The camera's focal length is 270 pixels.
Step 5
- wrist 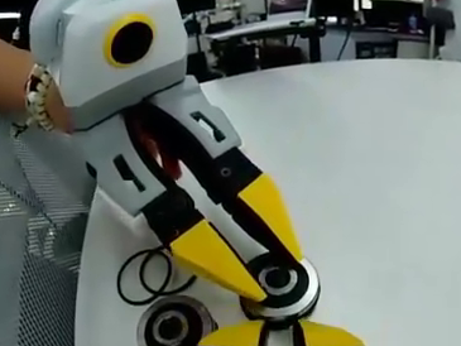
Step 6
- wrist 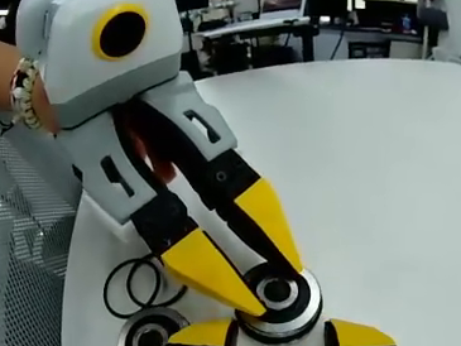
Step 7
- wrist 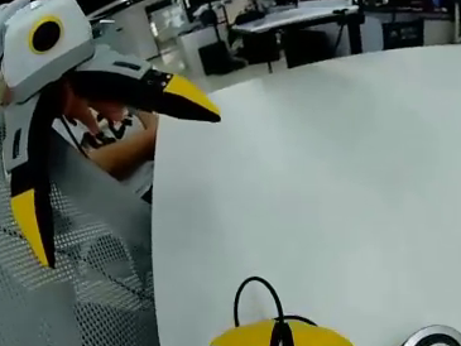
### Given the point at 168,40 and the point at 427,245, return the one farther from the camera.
My answer is the point at 168,40.

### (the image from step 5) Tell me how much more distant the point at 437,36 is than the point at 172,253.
Estimated 1376 mm.

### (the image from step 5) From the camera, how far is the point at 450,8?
1278 mm.

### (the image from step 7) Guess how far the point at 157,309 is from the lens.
Depth: 172 mm.

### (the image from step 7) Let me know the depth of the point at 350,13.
Roughly 481 mm from the viewpoint.

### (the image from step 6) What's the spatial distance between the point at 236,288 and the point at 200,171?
Just about 56 mm.

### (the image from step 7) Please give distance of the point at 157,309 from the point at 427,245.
Roughly 197 mm.

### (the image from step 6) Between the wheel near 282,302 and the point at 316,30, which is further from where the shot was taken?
The point at 316,30 is more distant.

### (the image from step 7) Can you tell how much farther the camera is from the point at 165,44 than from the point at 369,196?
The point at 165,44 is farther by 3784 mm.

